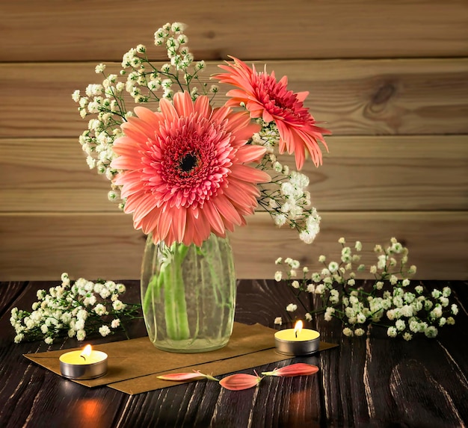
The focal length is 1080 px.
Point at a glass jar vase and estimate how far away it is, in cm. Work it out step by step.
Pixel: (189, 295)
Endpoints: (189, 246), (189, 352)
Span in the image = 352 − 246 = 106 px
True span ≈ 8.9 cm
Distance from the camera = focal length × true span / span in the image = 1080 × 8.9 / 106 = 90.7 cm
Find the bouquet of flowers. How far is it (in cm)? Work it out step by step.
Pixel: (196, 175)
Endpoints: (182, 25), (207, 349)
Span in the image = √((207 − 182)² + (349 − 25)²) = 325 px
True span ≈ 26.4 cm
Distance from the camera = focal length × true span / span in the image = 1080 × 26.4 / 325 = 87.7 cm
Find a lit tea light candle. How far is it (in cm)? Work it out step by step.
Pixel: (83, 364)
Endpoints: (60, 365), (106, 362)
Span in the image = √((106 − 60)² + (365 − 362)²) = 46 px
True span ≈ 3.7 cm
Distance from the camera = focal length × true span / span in the image = 1080 × 3.7 / 46 = 86.9 cm
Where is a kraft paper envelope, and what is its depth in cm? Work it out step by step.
Pixel: (154, 361)
Endpoints: (26, 356), (336, 345)
Span in the image = √((336 − 26)² + (356 − 345)²) = 310 px
True span ≈ 25.8 cm
Distance from the camera = focal length × true span / span in the image = 1080 × 25.8 / 310 = 89.9 cm
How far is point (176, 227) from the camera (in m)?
0.848
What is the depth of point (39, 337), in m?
0.988
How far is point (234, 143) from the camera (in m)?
0.866
